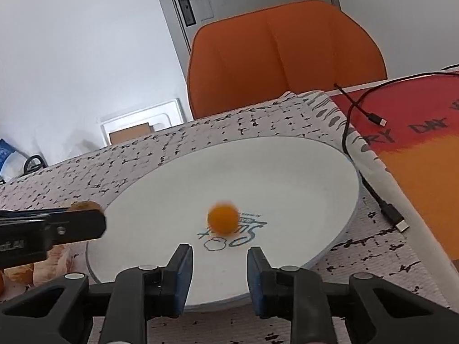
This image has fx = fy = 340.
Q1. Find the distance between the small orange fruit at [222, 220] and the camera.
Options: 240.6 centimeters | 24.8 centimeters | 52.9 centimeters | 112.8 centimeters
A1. 24.8 centimeters

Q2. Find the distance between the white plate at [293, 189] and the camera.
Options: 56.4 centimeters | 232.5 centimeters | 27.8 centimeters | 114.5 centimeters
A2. 27.8 centimeters

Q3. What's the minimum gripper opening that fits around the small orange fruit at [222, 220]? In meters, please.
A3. 0.023 meters.

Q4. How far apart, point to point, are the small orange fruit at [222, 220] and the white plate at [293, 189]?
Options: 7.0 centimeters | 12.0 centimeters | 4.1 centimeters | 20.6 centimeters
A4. 7.0 centimeters

